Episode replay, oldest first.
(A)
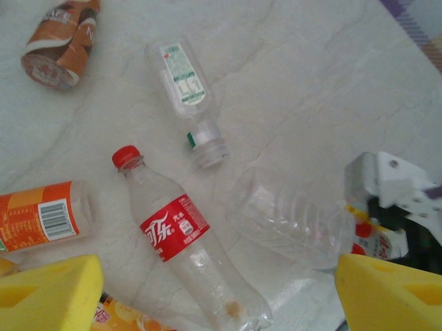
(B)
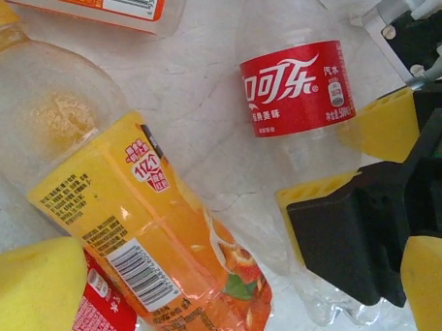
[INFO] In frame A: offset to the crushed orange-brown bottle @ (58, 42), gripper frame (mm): 175 to the left, then 66 up, then 260 forward
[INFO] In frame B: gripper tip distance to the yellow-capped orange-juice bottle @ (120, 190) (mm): 85
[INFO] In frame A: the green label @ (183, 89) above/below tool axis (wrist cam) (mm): 15 up
